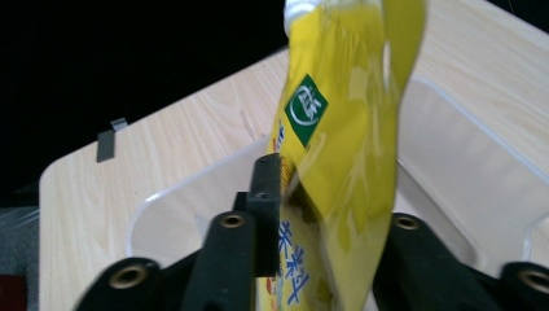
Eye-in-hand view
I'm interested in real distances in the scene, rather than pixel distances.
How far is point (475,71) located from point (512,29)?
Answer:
Approximately 8.5 centimeters.
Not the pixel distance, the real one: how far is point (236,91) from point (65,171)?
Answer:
23.0 centimeters
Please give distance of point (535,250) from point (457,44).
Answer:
Looks like 23.8 centimeters.
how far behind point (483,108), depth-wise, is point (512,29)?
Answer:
Around 4.7 centimeters deeper.
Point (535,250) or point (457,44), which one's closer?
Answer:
I'd say point (535,250).
